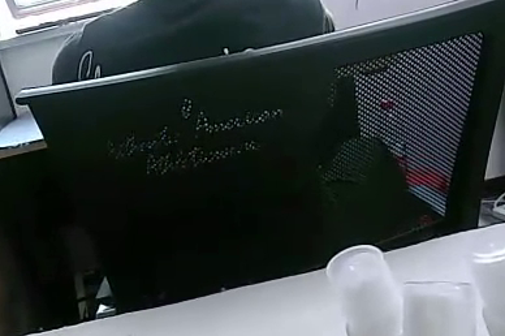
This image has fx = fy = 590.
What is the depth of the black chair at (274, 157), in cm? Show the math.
Real size ≈ 44.4 cm
Edges: (75, 202), (494, 108)
Apparent size = √((494 − 75)² + (202 − 108)²) = 429 px
Depth = focal length × real size / apparent size = 590 × 44.4 / 429 = 61.1 cm
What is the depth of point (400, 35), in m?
0.505
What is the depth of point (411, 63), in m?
0.534
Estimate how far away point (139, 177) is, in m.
0.606
